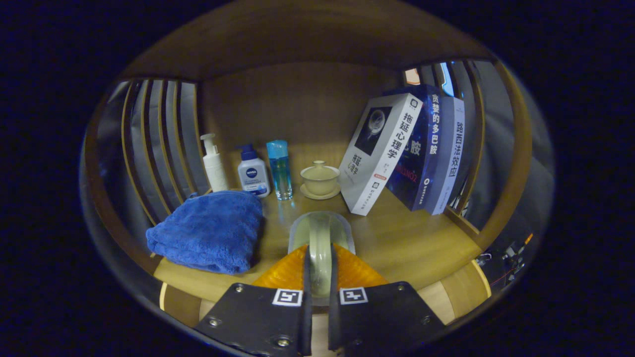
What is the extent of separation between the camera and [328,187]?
32.5 centimetres

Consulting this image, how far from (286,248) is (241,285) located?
0.525ft

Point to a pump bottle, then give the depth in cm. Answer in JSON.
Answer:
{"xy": [214, 163], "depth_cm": 30.2}

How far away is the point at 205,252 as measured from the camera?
0.445ft

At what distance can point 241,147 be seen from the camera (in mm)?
305

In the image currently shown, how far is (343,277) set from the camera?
3.42 inches

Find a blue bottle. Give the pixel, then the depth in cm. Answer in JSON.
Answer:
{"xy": [279, 168], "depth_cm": 31.4}

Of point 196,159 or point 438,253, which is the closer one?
point 438,253

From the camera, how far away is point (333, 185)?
330 millimetres

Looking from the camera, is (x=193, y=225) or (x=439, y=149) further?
(x=439, y=149)

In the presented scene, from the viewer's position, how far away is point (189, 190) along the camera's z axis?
0.885ft

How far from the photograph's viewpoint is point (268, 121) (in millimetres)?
343

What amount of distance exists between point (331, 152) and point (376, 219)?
21.7 cm

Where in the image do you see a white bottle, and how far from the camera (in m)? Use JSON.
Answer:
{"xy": [253, 173], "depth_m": 0.327}

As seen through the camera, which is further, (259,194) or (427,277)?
(259,194)

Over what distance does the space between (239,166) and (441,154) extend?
0.394 meters

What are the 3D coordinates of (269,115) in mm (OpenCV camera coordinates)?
(-121, -187, 336)

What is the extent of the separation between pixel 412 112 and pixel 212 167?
15.94 inches

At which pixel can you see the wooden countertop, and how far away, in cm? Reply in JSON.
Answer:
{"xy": [416, 243], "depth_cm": 20.5}

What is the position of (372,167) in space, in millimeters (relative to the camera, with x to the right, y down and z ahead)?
(82, -32, 252)

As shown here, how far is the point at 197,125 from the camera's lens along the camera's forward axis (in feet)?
0.954

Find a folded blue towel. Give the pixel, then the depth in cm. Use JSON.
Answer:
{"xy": [211, 230], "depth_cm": 16.7}

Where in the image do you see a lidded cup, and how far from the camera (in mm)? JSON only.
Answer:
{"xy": [320, 179], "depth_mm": 309}
